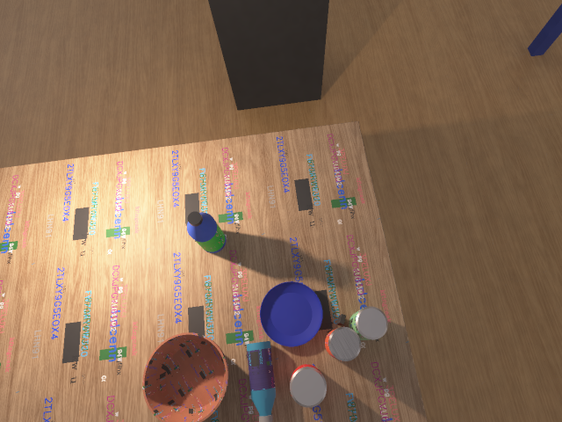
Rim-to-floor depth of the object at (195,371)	3.0 inches
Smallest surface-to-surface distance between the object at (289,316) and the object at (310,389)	1.6 inches
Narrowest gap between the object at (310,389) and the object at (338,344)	1.6 inches
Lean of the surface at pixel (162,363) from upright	19 deg
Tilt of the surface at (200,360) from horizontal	0 deg
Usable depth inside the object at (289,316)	0.7 inches
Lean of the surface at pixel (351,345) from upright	90 deg
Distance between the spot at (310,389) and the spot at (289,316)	7.3 inches
